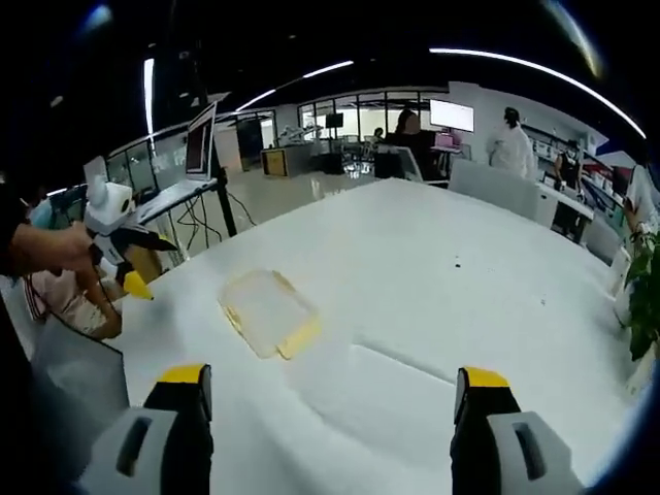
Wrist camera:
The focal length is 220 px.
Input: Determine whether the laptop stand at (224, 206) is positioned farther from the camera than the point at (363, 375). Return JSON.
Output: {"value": true}
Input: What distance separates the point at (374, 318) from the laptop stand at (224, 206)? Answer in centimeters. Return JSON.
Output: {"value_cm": 72.2}
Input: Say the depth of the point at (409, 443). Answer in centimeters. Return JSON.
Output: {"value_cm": 14.9}
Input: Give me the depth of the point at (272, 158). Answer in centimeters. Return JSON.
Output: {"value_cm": 458.6}
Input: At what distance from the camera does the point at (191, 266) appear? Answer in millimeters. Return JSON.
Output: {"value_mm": 439}
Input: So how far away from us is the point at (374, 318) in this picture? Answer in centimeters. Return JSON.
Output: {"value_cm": 29.7}
